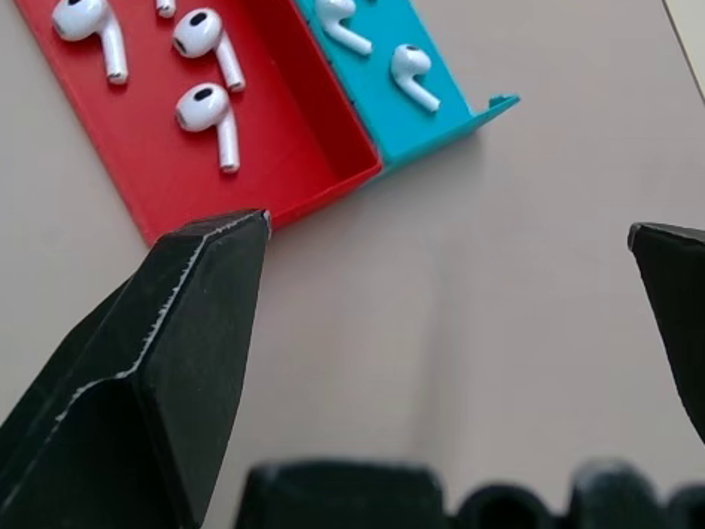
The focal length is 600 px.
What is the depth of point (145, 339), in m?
0.060
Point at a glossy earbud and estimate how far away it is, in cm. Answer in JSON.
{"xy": [204, 108], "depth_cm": 19.3}
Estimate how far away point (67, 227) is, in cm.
17.5
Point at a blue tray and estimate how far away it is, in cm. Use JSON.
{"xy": [404, 130], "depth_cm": 24.2}
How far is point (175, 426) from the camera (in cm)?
6.2
